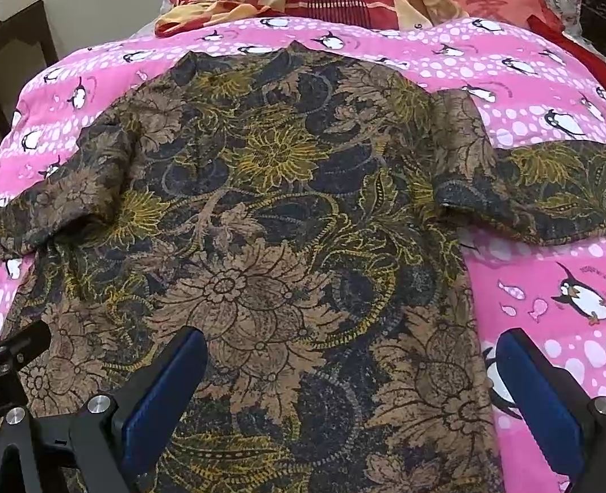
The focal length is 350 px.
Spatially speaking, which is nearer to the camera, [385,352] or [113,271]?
[385,352]

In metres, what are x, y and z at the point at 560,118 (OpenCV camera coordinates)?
(0.295, -0.148, 0.303)

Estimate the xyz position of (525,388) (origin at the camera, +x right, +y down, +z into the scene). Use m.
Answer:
(0.062, 0.042, 0.079)

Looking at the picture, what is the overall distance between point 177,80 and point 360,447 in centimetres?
43.6

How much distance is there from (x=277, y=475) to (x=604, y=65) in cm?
86.2

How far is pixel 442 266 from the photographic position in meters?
0.232

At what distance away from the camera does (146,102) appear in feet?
1.301

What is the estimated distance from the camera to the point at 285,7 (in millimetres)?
693

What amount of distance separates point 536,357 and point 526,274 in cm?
19.4

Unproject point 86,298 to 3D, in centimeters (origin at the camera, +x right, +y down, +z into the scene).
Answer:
(-19.5, 4.8, 26.5)

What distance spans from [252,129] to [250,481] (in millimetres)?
316

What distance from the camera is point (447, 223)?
0.823 ft

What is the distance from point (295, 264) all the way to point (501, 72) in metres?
0.376

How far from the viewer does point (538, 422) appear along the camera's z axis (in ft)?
0.228

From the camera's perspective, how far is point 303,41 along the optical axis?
1.534 feet

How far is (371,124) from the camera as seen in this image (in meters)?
0.329

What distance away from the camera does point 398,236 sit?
0.849 feet

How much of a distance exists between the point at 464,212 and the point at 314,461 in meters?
0.211

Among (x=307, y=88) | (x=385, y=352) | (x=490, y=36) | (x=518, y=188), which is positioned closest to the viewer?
(x=385, y=352)

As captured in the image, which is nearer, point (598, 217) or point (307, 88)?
point (598, 217)

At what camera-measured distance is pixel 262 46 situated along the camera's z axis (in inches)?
17.52

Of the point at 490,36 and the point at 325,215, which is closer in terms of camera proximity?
the point at 325,215

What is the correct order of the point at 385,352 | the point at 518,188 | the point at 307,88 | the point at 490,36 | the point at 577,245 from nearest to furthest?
the point at 385,352 < the point at 577,245 < the point at 518,188 < the point at 307,88 < the point at 490,36
